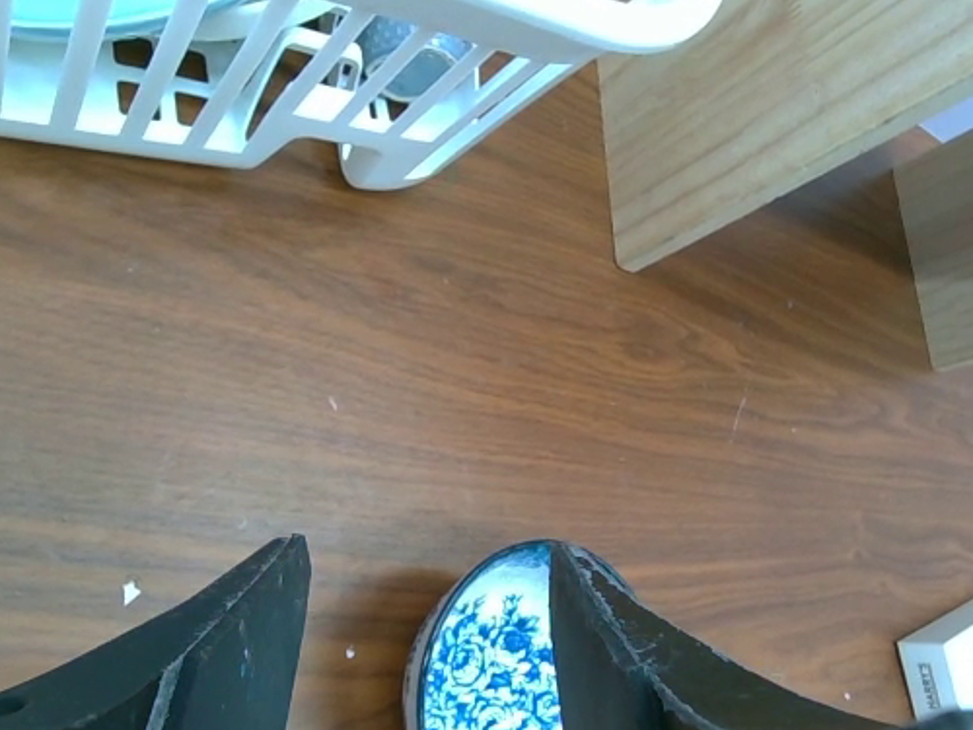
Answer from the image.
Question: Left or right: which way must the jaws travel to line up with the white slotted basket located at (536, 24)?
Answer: Right

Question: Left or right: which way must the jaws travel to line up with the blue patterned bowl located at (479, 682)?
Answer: Right

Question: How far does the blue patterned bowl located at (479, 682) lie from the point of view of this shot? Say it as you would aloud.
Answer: Thirty-two centimetres

